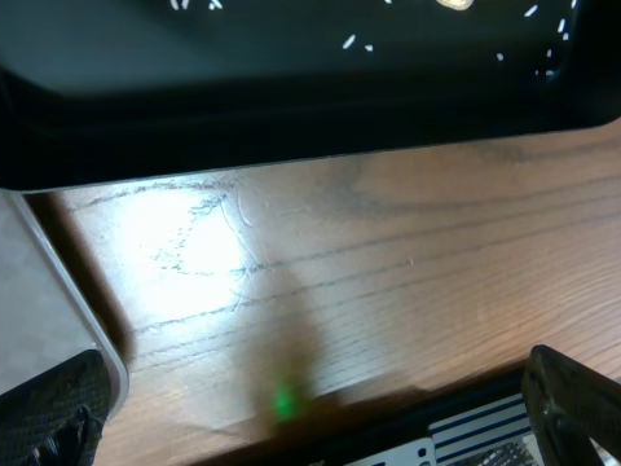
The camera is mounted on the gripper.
Question: How far is the spot at (175, 233) from where the picture was taken? (Unit: centimetres)
Answer: 20.9

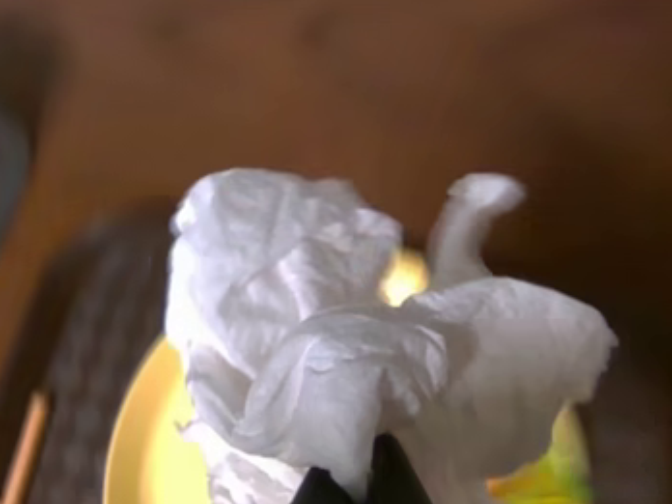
Question: How far is the spot at (43, 441) from where the picture was taken? (Unit: centimetres)
Answer: 29.3

